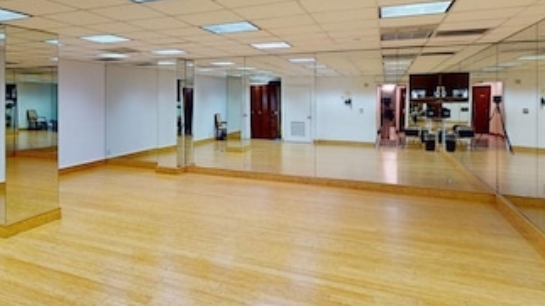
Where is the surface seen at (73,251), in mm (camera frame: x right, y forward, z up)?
(-2180, 4091, -1082)

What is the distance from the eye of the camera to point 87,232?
4.69 m

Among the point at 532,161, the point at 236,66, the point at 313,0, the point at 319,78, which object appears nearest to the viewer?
the point at 313,0

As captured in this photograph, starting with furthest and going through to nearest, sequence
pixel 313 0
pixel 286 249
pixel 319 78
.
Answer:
pixel 319 78, pixel 286 249, pixel 313 0

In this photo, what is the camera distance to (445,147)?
10305 mm

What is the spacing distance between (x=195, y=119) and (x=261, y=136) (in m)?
1.58

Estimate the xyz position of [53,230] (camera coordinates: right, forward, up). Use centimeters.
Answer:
(-276, 462, -100)

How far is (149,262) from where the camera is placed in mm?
4020

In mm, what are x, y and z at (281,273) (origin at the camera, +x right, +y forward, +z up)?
(9, 4127, -1115)

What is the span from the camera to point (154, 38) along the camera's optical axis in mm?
5466

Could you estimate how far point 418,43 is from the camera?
6668 millimetres

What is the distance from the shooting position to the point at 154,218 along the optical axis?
550cm

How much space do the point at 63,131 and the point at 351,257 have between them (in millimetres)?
6239

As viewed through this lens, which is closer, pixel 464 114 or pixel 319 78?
pixel 464 114

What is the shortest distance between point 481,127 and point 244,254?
5.49 m

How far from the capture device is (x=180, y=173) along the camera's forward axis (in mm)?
8802

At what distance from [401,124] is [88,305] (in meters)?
9.06

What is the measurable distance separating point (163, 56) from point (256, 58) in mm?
1961

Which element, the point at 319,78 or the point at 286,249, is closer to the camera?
the point at 286,249

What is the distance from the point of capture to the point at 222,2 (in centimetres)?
358

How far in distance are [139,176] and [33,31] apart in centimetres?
454

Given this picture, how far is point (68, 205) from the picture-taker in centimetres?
578

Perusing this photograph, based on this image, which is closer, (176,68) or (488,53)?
(488,53)
